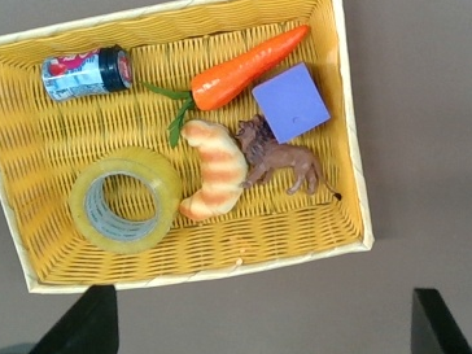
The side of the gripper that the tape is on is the left.
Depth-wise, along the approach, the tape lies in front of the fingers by 15.0 inches.
